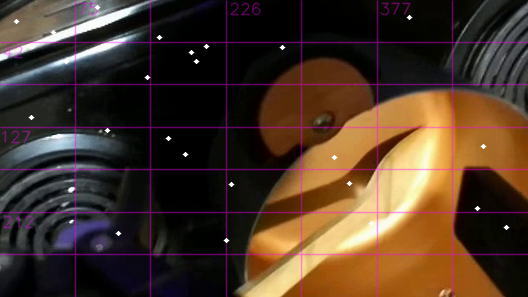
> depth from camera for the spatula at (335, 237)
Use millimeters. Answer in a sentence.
The estimated depth of the spatula at (335, 237) from the camera is 427 mm.
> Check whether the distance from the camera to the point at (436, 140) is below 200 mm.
No
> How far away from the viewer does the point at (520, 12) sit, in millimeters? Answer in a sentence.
The point at (520, 12) lies at roughly 485 mm from the camera.
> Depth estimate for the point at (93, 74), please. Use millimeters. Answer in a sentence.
The distance from the camera to the point at (93, 74) is 394 mm.
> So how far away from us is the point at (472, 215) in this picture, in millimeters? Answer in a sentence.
From the look of it, the point at (472, 215) is 160 mm from the camera.
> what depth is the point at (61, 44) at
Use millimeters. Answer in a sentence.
The range from the camera to the point at (61, 44) is 396 mm.
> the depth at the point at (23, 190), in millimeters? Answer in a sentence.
The point at (23, 190) is at a depth of 412 mm.
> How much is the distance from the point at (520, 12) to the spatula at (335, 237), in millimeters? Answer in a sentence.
Between the point at (520, 12) and the spatula at (335, 237), the distance is 243 mm.
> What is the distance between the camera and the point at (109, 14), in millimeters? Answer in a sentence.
The point at (109, 14) lies at roughly 414 mm from the camera.
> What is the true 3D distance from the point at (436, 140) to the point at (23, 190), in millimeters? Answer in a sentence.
Measured in 3D, the distance from the point at (436, 140) to the point at (23, 190) is 349 mm.
